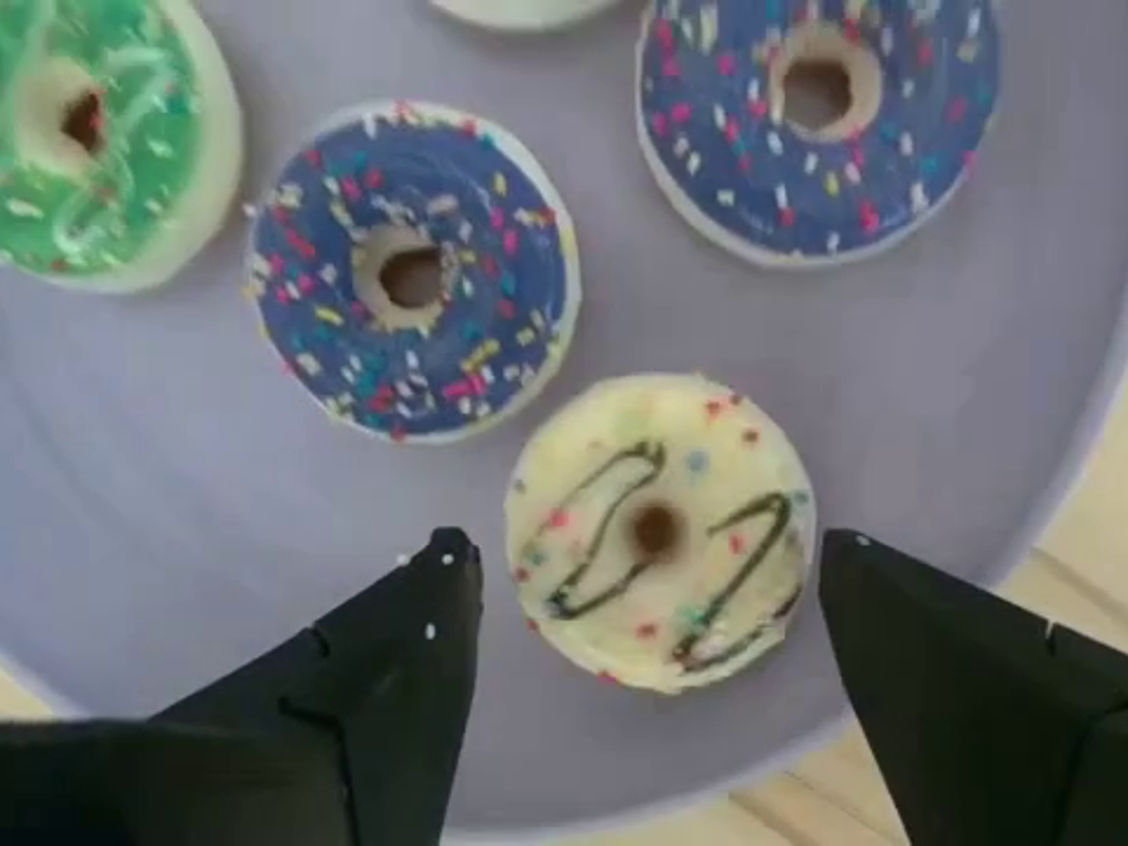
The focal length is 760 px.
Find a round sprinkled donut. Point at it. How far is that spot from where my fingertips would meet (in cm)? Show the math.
Where the fingertips would meet: at (649, 560), depth ≈ 10.9 cm
Round sprinkled donut: at (424, 356), depth ≈ 11.4 cm
Ahead = object depth − fingertip depth = 11.4 − 10.9 = 0.5 cm
Right of the fingertips ≈ -3.3 cm
Down from the fingertips ≈ -3.0 cm
Straight-line distance = √(ahead² + right² + down²) = √(0.5² + (-3.3)² + (-3.0)²) = 4.5 cm
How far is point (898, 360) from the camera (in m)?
0.119
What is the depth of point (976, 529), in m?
0.115
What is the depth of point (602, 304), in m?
0.124
